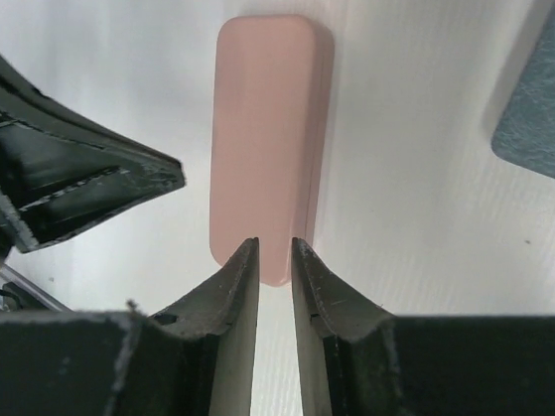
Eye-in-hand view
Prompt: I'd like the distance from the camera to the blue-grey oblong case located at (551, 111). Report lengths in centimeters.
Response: approx. 15.9 cm

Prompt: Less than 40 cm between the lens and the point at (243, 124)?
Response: yes

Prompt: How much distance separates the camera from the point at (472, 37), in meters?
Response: approx. 0.197 m

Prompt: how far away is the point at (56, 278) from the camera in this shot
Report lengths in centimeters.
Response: approx. 46.0 cm

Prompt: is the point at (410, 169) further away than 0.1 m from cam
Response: yes

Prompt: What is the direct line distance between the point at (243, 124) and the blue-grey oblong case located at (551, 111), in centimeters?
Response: approx. 16.0 cm

